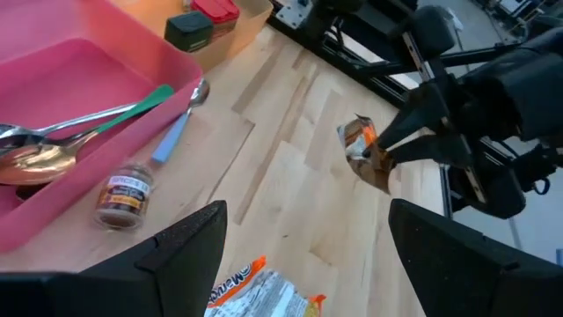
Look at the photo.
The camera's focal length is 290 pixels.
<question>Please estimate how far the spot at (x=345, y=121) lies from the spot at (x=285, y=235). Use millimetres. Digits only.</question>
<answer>270</answer>
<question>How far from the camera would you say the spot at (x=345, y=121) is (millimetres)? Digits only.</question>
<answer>525</answer>
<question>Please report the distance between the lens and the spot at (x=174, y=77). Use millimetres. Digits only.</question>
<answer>357</answer>
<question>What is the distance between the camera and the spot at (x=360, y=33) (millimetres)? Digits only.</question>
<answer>1603</answer>
